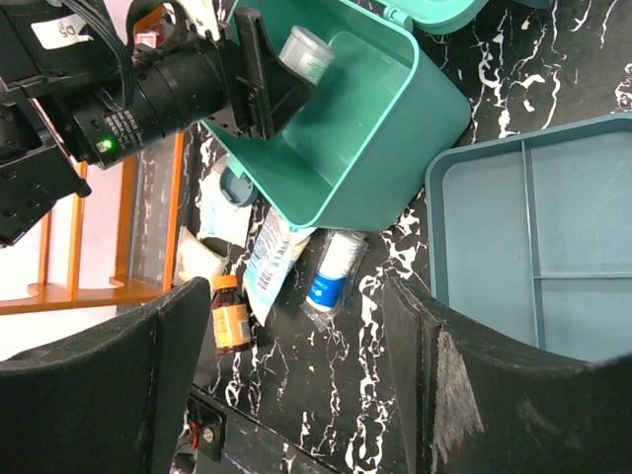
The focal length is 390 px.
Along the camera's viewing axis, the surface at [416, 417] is 105 millimetres out.
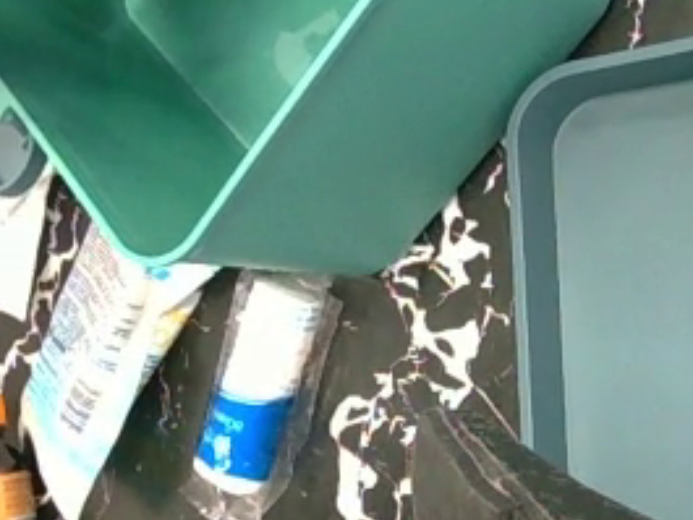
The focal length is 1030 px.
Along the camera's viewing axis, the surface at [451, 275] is 382 millimetres out.
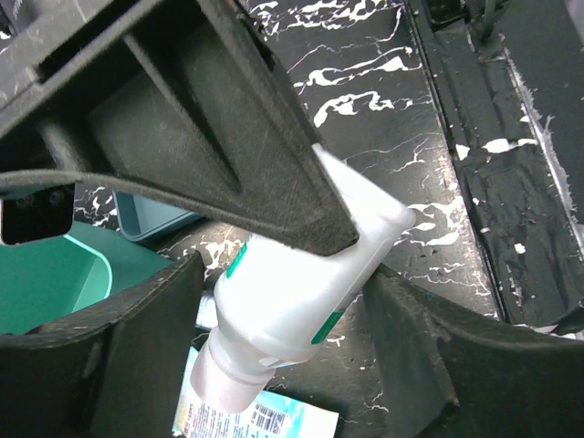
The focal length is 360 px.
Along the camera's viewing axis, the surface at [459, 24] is 336 millimetres out.
